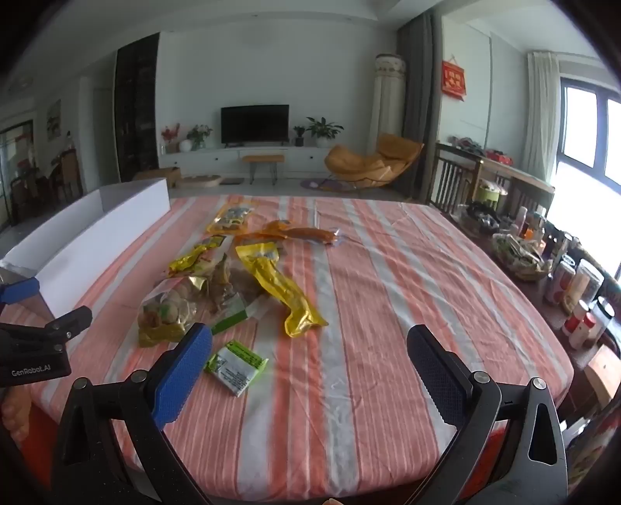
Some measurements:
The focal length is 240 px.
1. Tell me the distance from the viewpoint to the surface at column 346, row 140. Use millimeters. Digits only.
2698
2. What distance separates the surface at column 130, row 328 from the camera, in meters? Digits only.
0.251
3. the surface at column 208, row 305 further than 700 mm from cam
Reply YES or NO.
NO
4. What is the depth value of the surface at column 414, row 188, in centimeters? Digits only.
236.7
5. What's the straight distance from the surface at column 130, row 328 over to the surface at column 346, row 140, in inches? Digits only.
117.2
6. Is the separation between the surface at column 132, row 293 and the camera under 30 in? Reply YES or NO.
YES
